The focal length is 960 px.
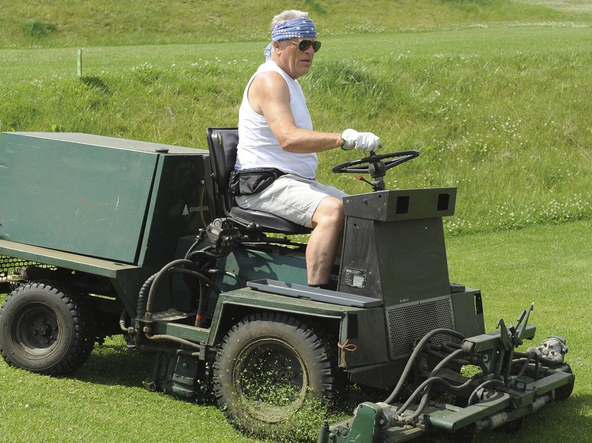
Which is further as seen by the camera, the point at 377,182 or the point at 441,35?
the point at 441,35

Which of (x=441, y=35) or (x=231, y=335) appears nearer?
(x=231, y=335)

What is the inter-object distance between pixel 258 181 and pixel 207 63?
11.0m

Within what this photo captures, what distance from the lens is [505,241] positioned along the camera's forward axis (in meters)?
11.3

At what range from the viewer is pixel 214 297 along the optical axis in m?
5.69

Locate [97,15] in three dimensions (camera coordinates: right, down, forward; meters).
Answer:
(-5.66, -5.87, 27.32)

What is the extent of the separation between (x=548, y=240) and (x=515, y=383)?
6644 millimetres

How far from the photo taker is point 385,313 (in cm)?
489

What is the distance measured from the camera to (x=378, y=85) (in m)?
15.5

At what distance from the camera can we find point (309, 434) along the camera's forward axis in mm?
4747

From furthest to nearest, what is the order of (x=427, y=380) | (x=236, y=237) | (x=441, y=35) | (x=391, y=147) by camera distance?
1. (x=441, y=35)
2. (x=391, y=147)
3. (x=236, y=237)
4. (x=427, y=380)

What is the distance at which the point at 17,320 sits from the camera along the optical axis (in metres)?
5.97

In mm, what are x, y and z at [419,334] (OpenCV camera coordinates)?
(657, 601, 5092)

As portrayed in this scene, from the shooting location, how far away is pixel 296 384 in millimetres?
4904

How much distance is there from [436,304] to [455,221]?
6.96 m

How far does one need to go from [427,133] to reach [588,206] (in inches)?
106

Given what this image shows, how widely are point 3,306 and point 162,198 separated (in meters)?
1.29

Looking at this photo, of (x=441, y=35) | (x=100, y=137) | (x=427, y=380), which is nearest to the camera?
(x=427, y=380)

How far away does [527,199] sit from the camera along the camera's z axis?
1306cm

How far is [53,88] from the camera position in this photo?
45.0 feet

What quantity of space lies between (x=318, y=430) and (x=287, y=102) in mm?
1805

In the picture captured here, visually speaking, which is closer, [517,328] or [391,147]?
[517,328]

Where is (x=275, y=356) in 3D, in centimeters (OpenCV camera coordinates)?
(-10, 70, 498)
